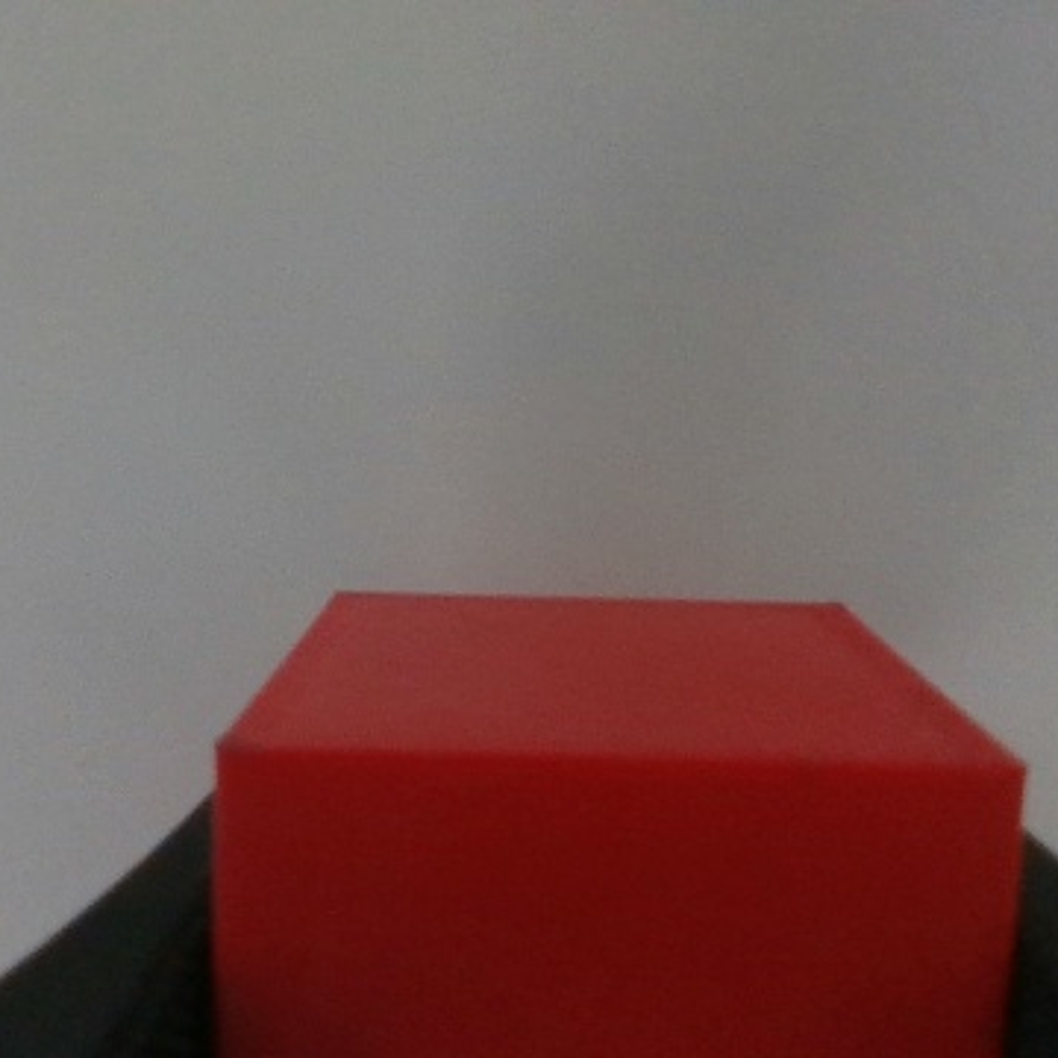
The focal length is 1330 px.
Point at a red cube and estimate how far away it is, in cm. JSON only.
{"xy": [618, 824], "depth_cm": 9.0}
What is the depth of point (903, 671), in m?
0.122
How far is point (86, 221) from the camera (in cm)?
16.4
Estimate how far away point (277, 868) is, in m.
0.090
